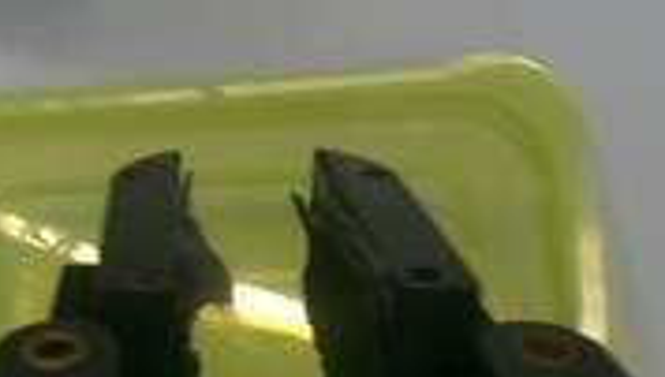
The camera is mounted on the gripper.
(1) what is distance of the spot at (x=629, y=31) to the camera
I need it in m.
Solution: Approx. 0.256 metres.
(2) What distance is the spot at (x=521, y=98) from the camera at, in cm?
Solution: Approx. 24.4 centimetres.
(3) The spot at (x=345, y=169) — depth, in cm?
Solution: Approx. 10.1 centimetres.
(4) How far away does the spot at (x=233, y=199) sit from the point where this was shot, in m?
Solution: Approx. 0.230 metres.
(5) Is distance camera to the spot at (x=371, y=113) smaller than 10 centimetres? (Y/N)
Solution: N.
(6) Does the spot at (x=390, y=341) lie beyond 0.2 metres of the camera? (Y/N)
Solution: N.
